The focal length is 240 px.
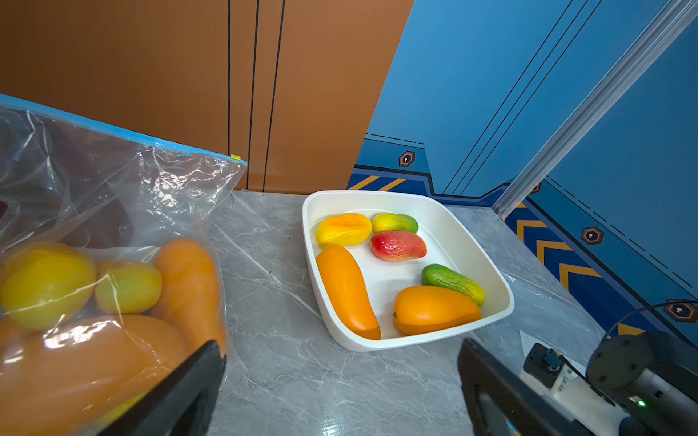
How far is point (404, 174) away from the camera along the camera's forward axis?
0.66 metres

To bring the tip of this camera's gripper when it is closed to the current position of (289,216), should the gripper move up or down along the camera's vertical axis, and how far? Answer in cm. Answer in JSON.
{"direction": "up", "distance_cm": 4.5}

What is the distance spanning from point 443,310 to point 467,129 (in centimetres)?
43.6

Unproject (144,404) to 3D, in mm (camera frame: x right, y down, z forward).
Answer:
(-51, 46, 63)

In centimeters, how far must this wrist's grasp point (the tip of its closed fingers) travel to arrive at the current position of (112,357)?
21.7

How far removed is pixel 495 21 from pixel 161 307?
67.4 centimetres

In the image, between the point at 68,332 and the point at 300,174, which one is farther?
the point at 300,174

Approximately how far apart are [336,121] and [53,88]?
0.43 m

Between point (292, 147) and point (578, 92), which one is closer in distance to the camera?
point (292, 147)

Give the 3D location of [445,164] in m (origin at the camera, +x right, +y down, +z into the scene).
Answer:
(0.287, -0.127, 0.670)

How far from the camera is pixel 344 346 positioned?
32.2 cm

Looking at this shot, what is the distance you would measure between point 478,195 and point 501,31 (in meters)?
0.45

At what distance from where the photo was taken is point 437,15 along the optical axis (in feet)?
1.39

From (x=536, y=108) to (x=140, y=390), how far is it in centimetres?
87.5

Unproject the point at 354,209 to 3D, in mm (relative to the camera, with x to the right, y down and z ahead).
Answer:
(28, -9, 527)

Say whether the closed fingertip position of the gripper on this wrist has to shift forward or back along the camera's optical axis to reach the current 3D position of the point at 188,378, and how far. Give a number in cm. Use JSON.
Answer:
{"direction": "back", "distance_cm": 2.2}

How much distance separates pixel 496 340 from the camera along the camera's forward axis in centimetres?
44.7

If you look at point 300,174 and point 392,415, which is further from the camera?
point 300,174

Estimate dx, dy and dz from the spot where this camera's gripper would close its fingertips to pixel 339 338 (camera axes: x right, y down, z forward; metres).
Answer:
(-0.003, 0.097, 0.215)

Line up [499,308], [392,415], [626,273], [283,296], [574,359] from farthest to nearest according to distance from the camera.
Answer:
[626,273], [574,359], [499,308], [283,296], [392,415]

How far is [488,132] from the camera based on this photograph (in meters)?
0.63

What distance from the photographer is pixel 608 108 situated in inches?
24.27

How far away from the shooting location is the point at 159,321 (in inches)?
9.37

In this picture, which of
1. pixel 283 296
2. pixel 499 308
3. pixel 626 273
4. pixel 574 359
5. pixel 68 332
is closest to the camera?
pixel 68 332

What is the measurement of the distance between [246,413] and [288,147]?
1.371ft

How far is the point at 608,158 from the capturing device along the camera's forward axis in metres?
0.62

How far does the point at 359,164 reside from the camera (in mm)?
596
